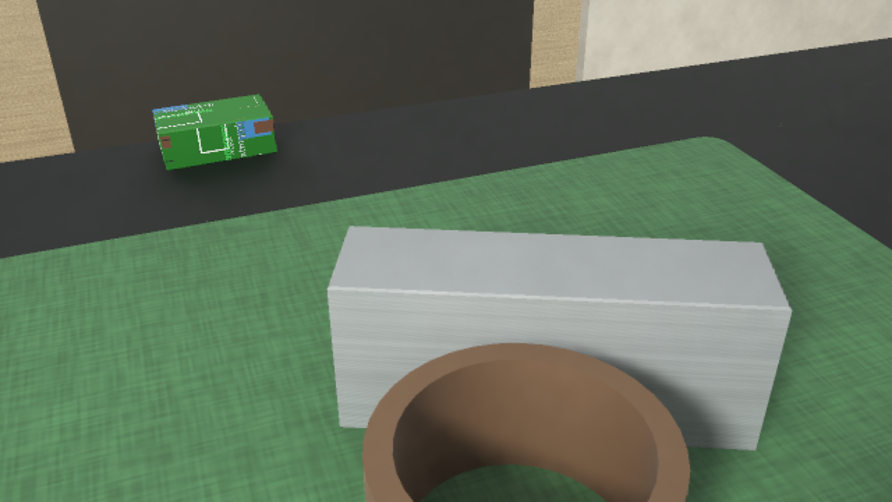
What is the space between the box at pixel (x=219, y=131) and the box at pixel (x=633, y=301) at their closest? 21.0 centimeters
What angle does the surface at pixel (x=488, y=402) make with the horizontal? 90°
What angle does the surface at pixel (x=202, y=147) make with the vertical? 0°
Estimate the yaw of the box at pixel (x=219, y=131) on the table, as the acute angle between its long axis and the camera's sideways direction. 22°
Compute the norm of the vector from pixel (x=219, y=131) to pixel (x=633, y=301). 31.0 centimeters
